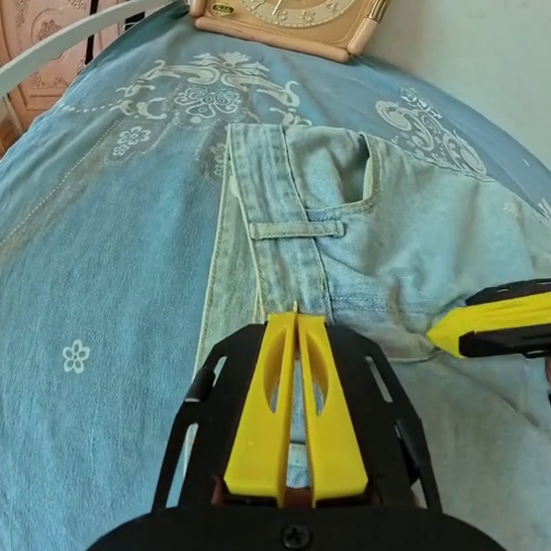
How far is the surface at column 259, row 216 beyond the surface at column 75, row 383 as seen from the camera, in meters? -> 0.059 meters
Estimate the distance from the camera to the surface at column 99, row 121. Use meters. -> 0.230 meters
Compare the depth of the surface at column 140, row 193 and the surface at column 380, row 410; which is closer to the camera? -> the surface at column 380, row 410
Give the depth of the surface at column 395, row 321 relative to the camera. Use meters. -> 0.165 meters
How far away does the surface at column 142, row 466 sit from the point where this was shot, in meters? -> 0.112 meters
